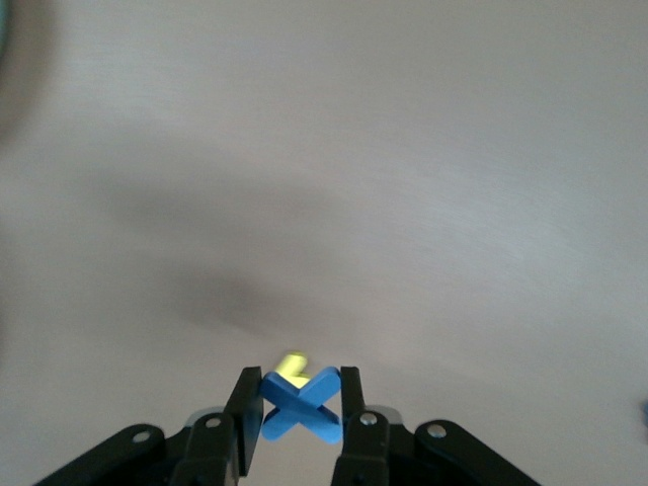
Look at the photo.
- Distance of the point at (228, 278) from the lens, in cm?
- About 25.6cm.
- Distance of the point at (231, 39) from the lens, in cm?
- It's about 23.9cm away.
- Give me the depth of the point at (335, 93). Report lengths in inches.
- The point at (335, 93) sits about 9.5in away.
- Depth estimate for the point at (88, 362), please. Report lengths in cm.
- Somewhere near 26.5cm.
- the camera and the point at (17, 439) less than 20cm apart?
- no
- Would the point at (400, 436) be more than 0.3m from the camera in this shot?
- no
